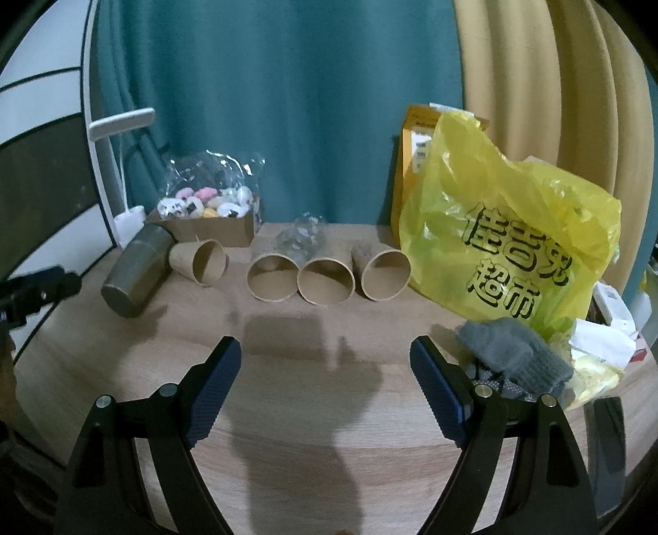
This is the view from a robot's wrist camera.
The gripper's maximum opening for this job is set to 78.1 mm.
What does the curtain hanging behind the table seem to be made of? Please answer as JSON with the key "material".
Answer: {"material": "fabric"}
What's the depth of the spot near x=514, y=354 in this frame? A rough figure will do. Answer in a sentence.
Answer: The estimated depth of the spot near x=514, y=354 from the camera is 189 mm.
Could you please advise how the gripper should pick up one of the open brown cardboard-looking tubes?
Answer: Grip it gently around its outside with light, even pressure so that it doesn't get crushed.
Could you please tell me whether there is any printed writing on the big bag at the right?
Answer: Yes, the bag has large dark characters printed on it.
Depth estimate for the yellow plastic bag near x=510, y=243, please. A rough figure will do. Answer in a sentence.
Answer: The camera is separated from the yellow plastic bag near x=510, y=243 by 262 mm.
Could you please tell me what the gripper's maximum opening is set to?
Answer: 78.1 mm
